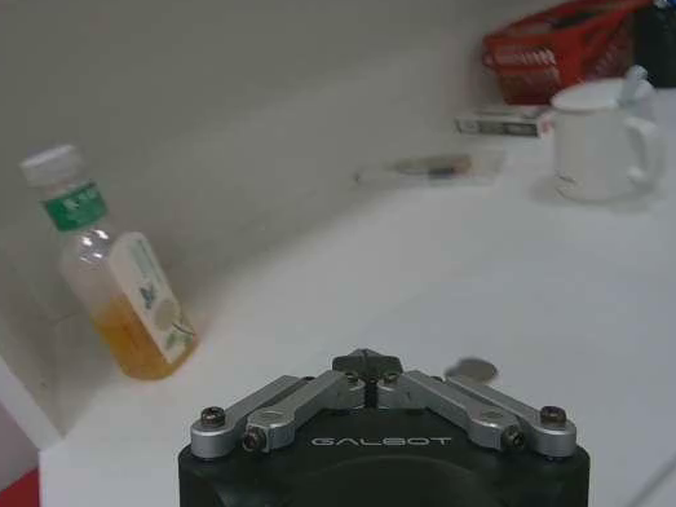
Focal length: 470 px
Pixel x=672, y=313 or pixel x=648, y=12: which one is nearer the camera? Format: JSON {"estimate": "pixel x=672, y=313"}
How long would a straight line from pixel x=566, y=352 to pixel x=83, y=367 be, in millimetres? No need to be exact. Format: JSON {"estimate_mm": 425}
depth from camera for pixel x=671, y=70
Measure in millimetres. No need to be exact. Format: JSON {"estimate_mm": 716}
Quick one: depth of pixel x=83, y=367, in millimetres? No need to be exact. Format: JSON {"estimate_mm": 448}
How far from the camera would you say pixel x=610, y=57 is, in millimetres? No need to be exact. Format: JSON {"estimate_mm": 734}
